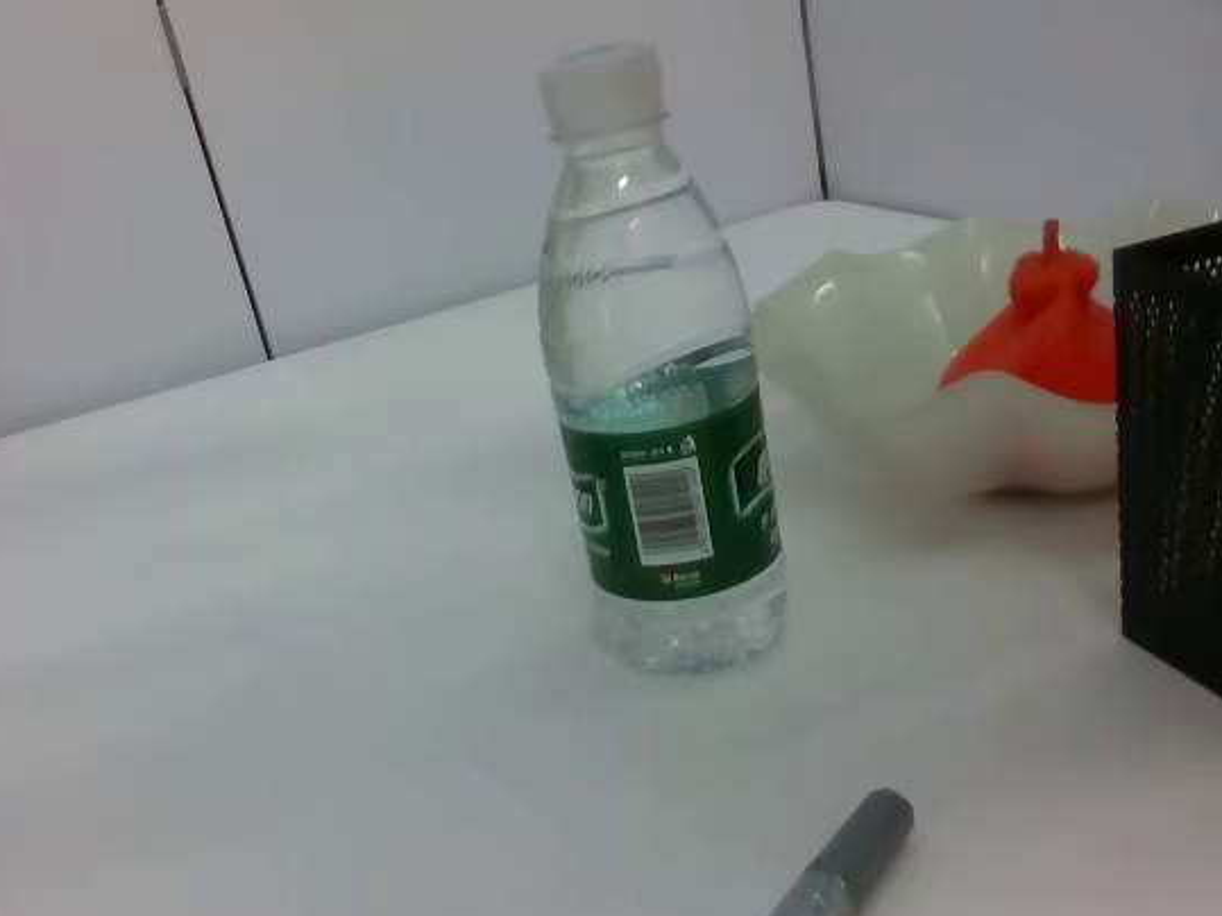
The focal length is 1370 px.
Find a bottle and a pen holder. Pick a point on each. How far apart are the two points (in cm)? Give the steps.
Bottle: pixel (640, 293), depth ≈ 36.5 cm
Pen holder: pixel (1184, 284), depth ≈ 31.7 cm
Gap in the image plane ≈ 12.1 cm
Depth gap = 36.5 − 31.7 = 4.8 cm
Total distance = √(gap in the image plane² + depth gap²) = √(12.1² + 4.8²) = 13.0 cm
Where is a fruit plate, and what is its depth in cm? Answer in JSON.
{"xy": [862, 334], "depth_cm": 57.6}
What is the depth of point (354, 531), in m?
0.576
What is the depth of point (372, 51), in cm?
83.5
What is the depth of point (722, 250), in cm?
37.4
